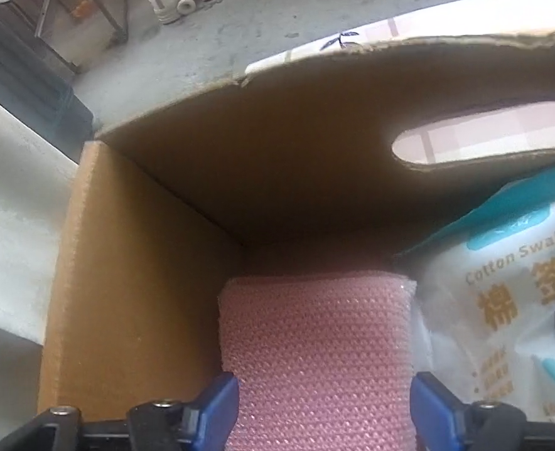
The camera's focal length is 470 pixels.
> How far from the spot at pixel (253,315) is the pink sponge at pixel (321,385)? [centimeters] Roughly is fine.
~4 centimetres
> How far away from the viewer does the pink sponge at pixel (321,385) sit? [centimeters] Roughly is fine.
~19 centimetres
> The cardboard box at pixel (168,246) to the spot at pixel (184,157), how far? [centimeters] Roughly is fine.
~4 centimetres
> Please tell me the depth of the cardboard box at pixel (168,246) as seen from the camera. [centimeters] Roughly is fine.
~21 centimetres
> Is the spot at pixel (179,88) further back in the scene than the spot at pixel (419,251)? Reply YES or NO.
YES
